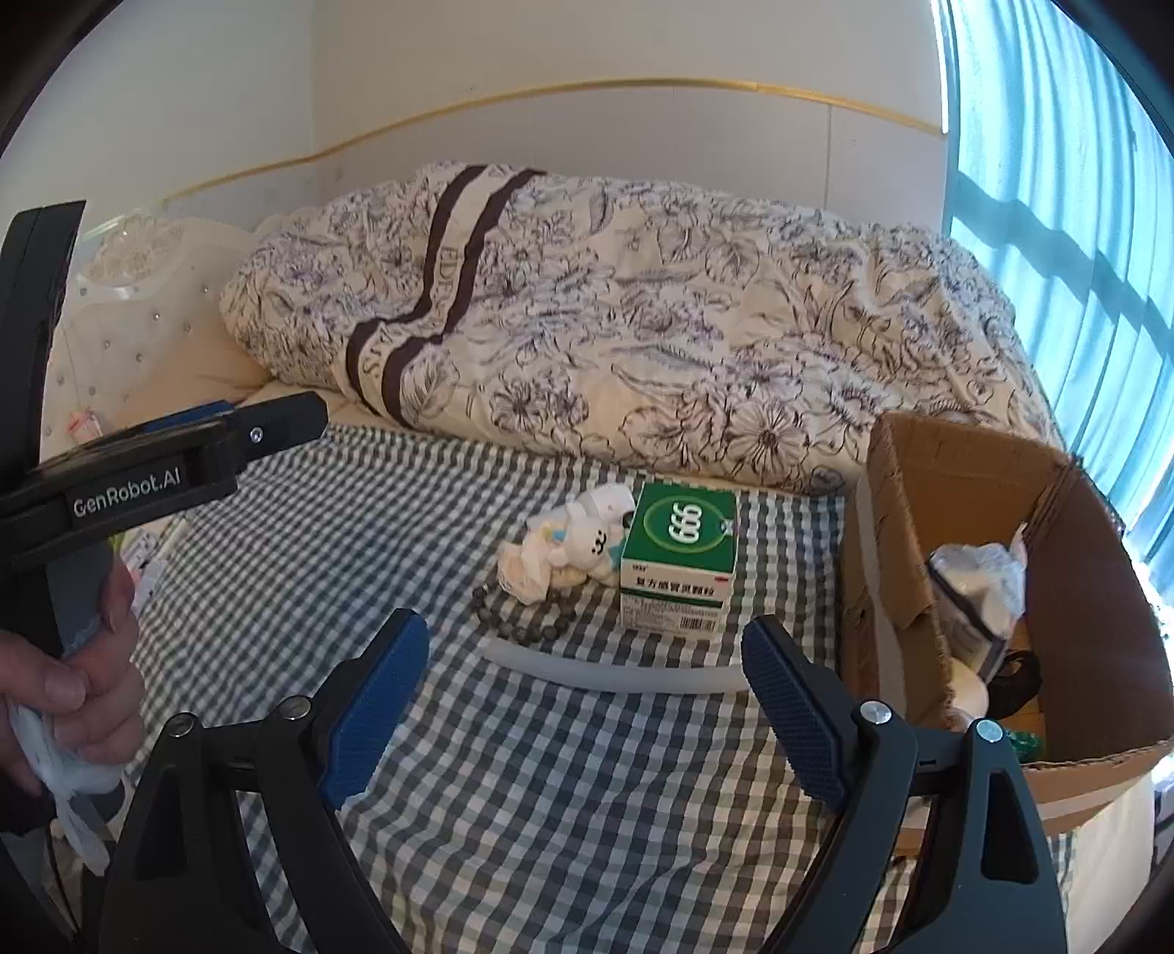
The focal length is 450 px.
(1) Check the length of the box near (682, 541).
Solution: around 0.114 m
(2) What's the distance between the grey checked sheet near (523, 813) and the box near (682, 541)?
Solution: around 0.210 m
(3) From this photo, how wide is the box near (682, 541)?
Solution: around 0.074 m
